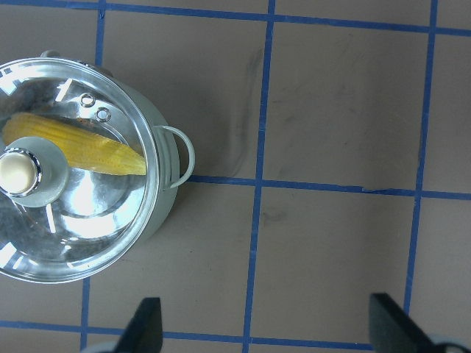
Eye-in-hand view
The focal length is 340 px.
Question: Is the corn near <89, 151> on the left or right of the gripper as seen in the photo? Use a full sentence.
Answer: Relative to my fingers, the corn near <89, 151> is on my left.

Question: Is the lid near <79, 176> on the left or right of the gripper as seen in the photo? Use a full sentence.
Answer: Relative to my fingers, the lid near <79, 176> is on my left.

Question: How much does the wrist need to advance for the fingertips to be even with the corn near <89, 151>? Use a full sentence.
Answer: Counting only the direction the gripper points, the corn near <89, 151> is ahead of the jaw tips by 0.250 m.

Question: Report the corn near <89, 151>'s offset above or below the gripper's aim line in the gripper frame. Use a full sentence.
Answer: For the arm to point straight at the corn near <89, 151>, its up/down shift in the gripper's frame is 0.066 m up.

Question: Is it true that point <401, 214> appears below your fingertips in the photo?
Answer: No.

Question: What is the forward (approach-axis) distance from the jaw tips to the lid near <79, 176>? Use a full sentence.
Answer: Looking down the gripper's axis, the fingertips are behind the lid near <79, 176> by 0.272 m.

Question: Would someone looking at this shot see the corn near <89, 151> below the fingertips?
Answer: No.

